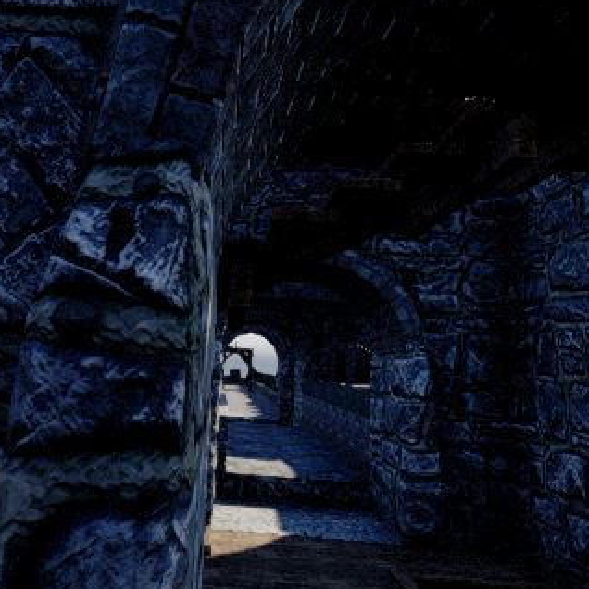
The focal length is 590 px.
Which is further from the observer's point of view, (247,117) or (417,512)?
(417,512)

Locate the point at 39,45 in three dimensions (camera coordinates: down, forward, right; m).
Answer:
(-0.65, 1.42, -0.66)

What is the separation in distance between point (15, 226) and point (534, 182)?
4.34 m

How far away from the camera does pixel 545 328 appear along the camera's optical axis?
8.91m

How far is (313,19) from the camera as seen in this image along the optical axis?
2063 millimetres

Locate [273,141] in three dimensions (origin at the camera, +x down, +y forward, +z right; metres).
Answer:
(-0.77, 2.97, -0.13)

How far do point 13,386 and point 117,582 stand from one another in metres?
0.45

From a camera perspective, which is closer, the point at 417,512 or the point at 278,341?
the point at 417,512

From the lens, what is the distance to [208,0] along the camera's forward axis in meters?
1.40

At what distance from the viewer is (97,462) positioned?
1.13 m

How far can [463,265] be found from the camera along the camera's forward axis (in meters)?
9.91

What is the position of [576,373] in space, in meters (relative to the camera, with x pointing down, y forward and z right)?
(0.95, 8.16, 3.36)

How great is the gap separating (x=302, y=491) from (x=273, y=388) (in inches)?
1100

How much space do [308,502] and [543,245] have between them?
590cm

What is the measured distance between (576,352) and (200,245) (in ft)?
25.2

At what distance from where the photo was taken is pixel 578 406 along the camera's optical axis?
8092 millimetres

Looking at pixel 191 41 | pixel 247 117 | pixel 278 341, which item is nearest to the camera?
pixel 191 41

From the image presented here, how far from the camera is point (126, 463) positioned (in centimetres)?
114

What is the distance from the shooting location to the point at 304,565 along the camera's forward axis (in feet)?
25.4

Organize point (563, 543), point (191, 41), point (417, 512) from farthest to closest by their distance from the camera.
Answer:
point (417, 512)
point (563, 543)
point (191, 41)

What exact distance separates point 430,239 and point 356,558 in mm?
4836

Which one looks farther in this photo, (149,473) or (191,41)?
(191,41)

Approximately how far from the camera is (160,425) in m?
1.19
